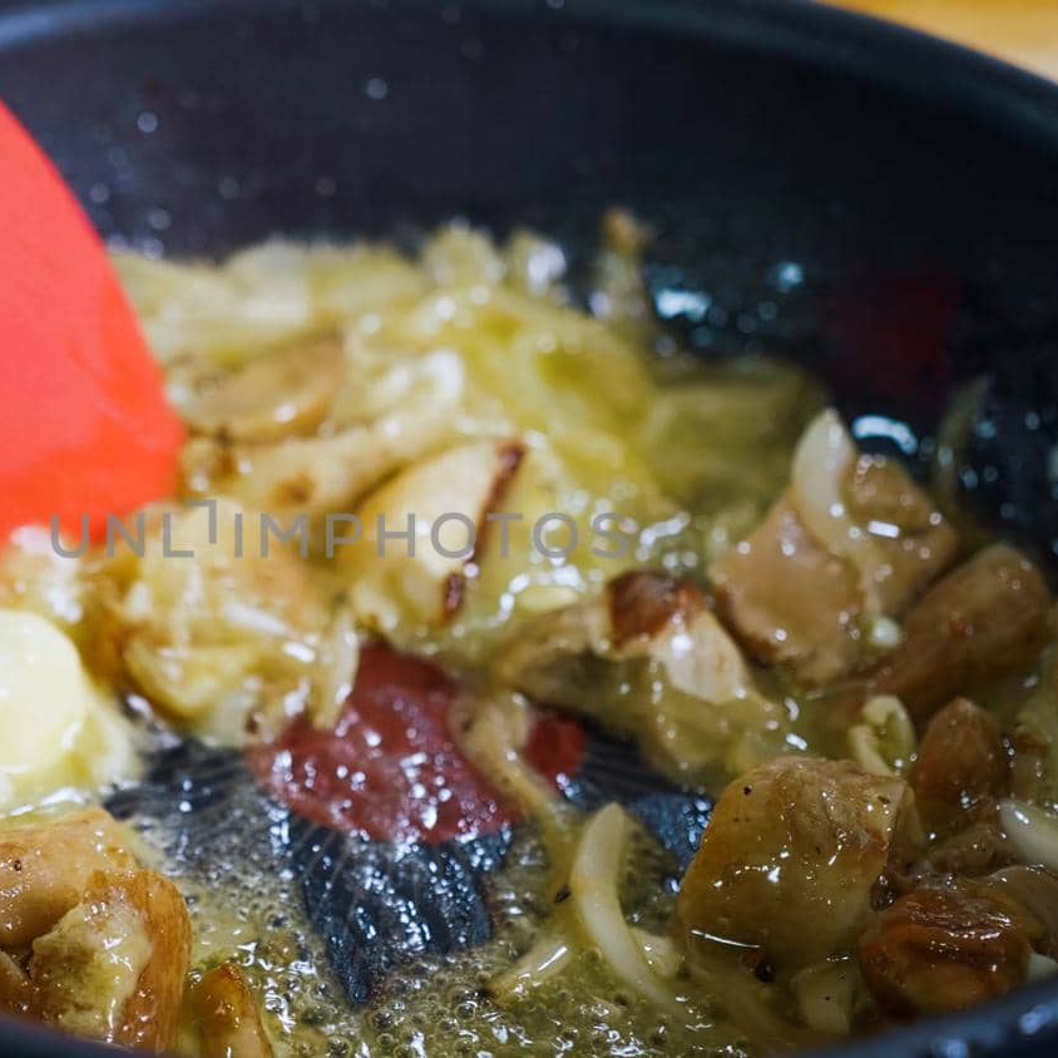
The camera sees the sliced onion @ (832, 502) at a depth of 12 inches.
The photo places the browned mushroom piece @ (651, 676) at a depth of 12 inches.
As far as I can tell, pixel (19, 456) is 12 inches from the camera.
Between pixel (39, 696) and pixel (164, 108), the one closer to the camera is pixel (39, 696).
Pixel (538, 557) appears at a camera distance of 13 inches.
